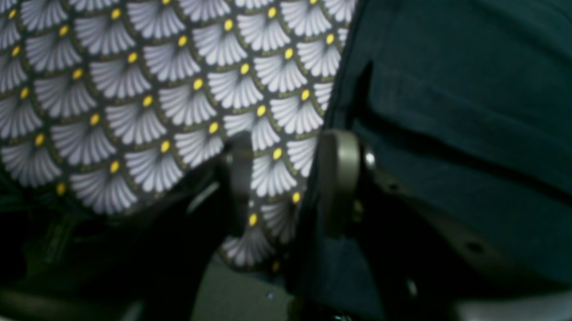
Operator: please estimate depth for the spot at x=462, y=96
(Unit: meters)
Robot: The distance from the camera to the spot at x=462, y=96 is 0.165 m.
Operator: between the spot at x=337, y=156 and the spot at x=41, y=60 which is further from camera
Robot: In terms of distance to the camera, between the spot at x=337, y=156 and the spot at x=41, y=60 the larger belongs to the spot at x=41, y=60.
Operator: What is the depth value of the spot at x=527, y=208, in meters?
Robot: The spot at x=527, y=208 sits 0.159 m from the camera.
